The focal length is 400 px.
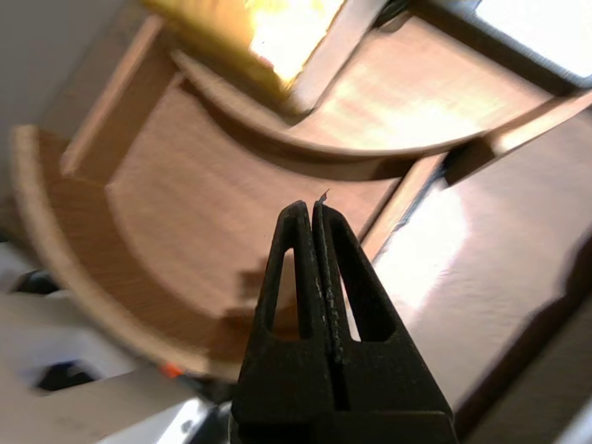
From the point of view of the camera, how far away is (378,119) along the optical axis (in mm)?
267

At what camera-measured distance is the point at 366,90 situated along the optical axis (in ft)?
0.89

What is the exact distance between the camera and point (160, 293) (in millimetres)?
373

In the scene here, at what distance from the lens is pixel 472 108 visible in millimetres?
252

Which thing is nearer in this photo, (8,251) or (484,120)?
(484,120)

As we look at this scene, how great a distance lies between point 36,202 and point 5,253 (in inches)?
5.73

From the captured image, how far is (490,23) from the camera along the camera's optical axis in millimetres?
224

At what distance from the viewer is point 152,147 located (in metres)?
0.41

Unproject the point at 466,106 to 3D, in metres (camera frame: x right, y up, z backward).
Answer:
(0.105, 0.071, -0.253)

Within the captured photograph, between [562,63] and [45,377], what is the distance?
0.49 metres

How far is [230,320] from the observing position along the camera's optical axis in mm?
389

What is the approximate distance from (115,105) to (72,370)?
0.863 feet

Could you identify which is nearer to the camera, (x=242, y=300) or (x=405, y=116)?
(x=405, y=116)

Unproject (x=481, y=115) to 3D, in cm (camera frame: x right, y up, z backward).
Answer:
(11.3, 6.6, -25.0)

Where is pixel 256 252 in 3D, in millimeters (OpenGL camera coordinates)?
(-41, -31, -395)

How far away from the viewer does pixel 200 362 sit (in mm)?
290

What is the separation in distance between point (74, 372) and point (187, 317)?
138mm

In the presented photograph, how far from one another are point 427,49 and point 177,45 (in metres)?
0.19

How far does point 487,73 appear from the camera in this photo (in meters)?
0.25

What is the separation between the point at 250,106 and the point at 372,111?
0.09 meters

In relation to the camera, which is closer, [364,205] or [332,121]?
[332,121]
